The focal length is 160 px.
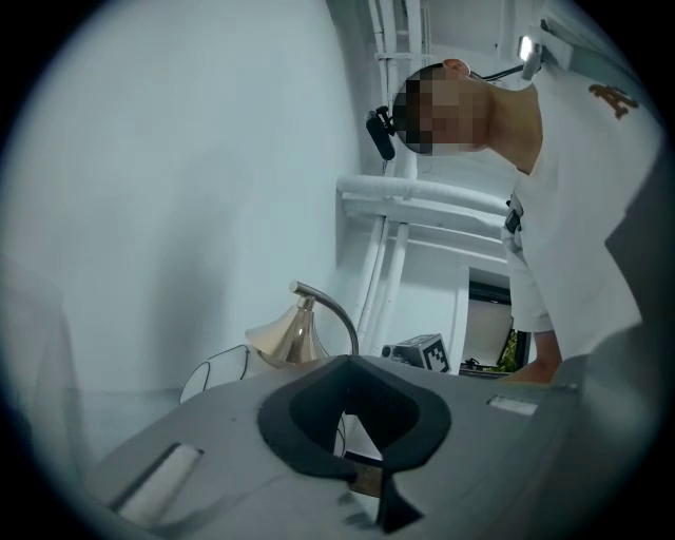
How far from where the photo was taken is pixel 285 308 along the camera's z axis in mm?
779

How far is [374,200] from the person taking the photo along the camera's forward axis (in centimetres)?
119.7

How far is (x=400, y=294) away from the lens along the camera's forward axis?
125.8 cm

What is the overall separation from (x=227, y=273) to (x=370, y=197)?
1.15 metres

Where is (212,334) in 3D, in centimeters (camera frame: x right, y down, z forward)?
(-40.0, 20.2, 40.6)

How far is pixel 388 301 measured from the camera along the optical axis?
1058mm

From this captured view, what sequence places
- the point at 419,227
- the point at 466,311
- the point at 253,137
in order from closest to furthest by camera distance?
the point at 253,137 < the point at 466,311 < the point at 419,227

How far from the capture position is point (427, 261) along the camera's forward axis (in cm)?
131.7

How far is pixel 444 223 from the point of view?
3.697 ft

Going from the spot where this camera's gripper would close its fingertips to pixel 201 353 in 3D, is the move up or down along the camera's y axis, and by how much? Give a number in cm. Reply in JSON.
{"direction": "down", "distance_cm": 20.3}

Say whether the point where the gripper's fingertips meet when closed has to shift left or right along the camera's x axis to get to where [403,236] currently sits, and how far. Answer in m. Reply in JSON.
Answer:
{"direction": "right", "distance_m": 0.506}

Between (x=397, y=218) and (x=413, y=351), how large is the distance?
49.01 inches

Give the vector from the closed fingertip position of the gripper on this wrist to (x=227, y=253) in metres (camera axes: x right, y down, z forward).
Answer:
(-0.344, -0.107, 0.311)

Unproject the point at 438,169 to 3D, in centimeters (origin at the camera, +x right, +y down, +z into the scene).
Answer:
(110.4, -113.8, 142.3)

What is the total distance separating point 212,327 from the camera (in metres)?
0.41

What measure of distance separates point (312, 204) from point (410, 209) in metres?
0.79

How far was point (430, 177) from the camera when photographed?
1439 millimetres

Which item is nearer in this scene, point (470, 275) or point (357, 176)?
point (357, 176)

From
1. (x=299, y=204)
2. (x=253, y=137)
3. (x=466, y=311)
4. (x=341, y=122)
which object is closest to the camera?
(x=253, y=137)

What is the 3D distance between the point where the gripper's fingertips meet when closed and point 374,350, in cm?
99.7

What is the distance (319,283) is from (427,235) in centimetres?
110.8

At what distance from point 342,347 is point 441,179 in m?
1.92

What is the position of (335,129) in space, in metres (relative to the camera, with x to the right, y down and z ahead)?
(-0.019, -0.913, 0.819)

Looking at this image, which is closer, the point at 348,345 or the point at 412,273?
the point at 348,345

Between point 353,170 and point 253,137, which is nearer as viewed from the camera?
point 253,137

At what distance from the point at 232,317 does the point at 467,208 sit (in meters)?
1.52

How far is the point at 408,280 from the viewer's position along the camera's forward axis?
4.228 feet
